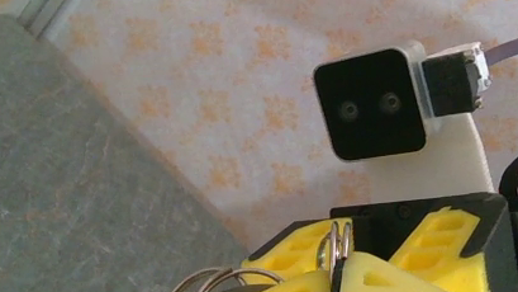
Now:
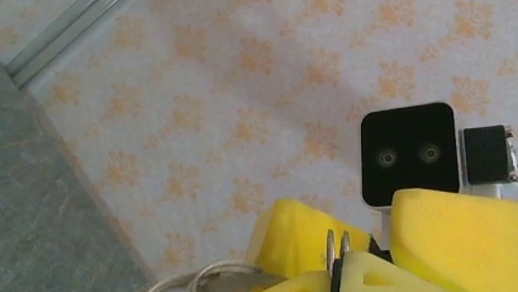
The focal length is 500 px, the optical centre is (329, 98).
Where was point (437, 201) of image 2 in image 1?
moved
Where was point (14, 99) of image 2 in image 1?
[35, 51]
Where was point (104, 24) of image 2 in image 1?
out of view
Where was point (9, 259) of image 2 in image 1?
[69, 204]
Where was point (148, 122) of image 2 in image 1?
[170, 53]
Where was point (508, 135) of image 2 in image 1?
moved
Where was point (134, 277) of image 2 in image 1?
[187, 201]
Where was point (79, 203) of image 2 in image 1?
[120, 142]
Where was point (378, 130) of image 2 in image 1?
moved
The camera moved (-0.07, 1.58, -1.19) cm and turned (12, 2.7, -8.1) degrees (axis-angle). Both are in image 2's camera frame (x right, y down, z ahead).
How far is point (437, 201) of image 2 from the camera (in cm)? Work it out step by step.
Same point in image 1: it moved, so can't triangulate
Depth ~ 10.6 cm
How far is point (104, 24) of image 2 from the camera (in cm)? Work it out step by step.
Same point in image 1: out of view, so can't triangulate
Depth ~ 70.2 cm
